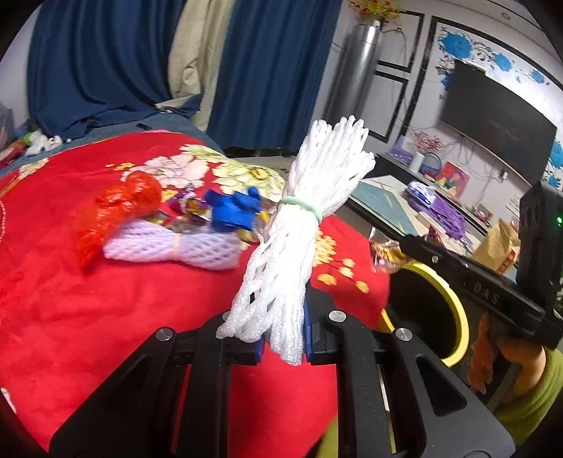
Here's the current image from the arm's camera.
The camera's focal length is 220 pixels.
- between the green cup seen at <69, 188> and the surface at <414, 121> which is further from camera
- There isn't a green cup in this view.
